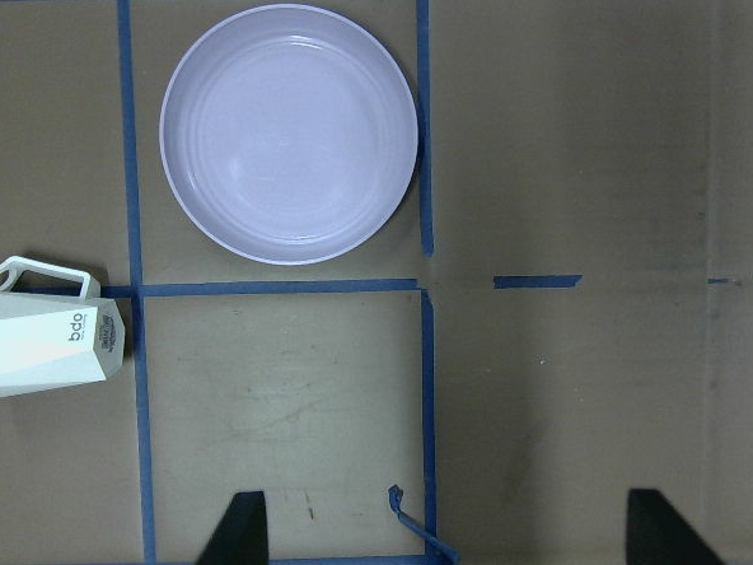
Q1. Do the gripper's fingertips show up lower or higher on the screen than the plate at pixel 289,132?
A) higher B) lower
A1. B) lower

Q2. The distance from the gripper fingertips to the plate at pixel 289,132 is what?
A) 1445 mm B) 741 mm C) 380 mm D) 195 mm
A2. C) 380 mm

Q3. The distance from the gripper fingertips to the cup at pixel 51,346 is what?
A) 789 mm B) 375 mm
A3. B) 375 mm

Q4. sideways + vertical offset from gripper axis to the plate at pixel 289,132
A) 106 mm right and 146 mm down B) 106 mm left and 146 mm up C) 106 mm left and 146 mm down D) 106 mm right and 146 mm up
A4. B) 106 mm left and 146 mm up

